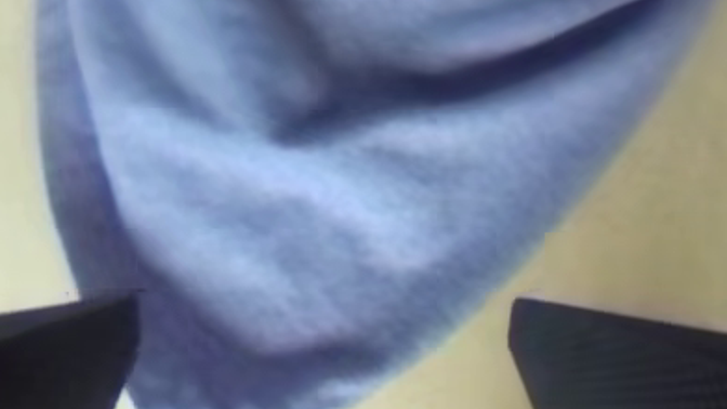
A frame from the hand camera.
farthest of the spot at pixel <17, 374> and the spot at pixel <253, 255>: the spot at pixel <253, 255>
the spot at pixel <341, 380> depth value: 7.4 inches
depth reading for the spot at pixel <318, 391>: 7.3 inches
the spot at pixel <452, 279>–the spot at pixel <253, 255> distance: 2.4 inches
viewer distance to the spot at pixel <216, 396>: 7.1 inches
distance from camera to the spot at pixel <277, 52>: 7.2 inches
